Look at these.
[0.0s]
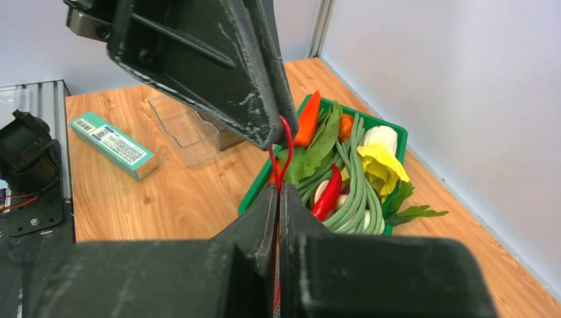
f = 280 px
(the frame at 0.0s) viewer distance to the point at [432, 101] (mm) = 642
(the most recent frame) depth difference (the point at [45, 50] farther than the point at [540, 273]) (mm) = 103
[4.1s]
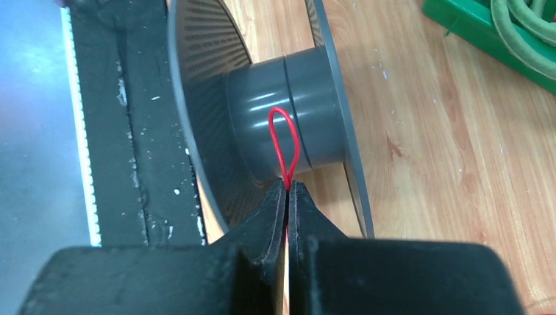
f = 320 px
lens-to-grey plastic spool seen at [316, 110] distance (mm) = 176
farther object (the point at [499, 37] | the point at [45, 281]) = point at [499, 37]
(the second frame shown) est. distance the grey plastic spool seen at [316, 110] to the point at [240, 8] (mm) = 223
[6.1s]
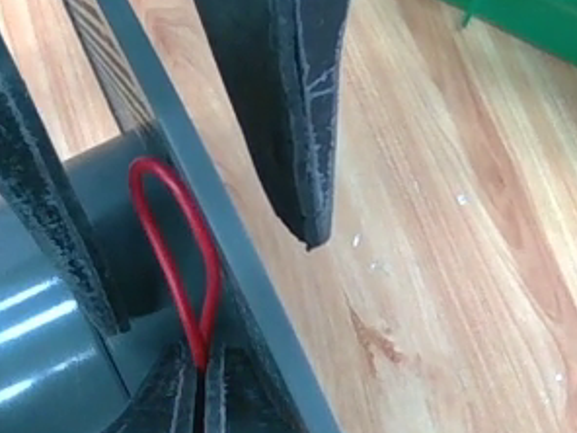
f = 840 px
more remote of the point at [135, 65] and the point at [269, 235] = point at [269, 235]
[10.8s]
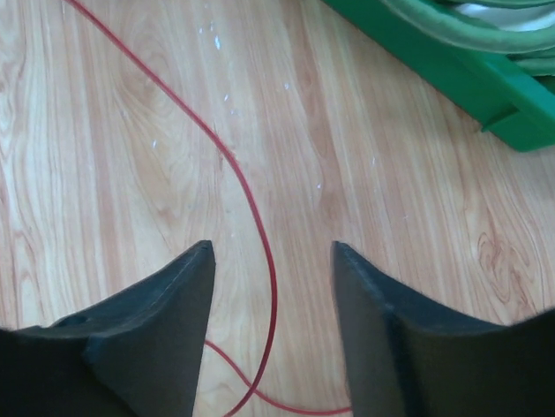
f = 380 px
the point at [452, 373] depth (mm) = 52
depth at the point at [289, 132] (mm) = 245
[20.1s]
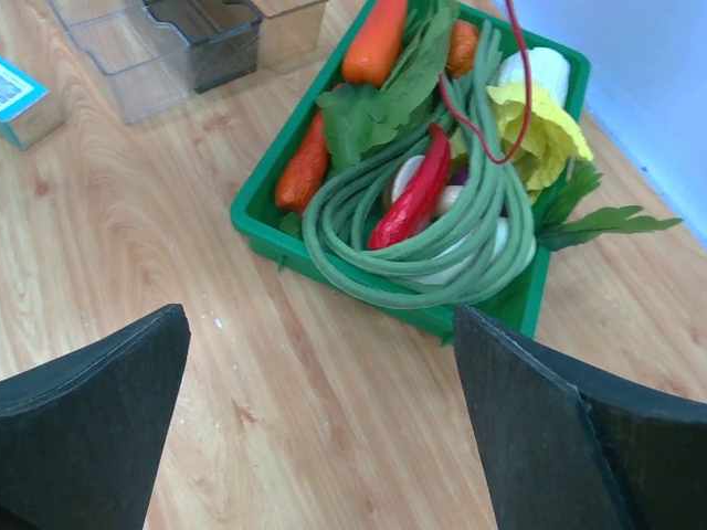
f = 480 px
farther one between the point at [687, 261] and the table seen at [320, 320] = point at [687, 261]
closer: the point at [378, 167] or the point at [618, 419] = point at [618, 419]
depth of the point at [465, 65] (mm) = 491
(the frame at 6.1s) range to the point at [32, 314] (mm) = 148
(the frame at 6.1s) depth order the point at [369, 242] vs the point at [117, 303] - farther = point at [369, 242]
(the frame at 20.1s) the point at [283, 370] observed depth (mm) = 369
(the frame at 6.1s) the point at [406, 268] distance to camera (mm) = 299
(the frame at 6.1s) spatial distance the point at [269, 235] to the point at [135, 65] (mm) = 190
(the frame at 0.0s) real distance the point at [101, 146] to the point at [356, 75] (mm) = 677
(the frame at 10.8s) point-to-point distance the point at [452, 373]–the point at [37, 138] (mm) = 255
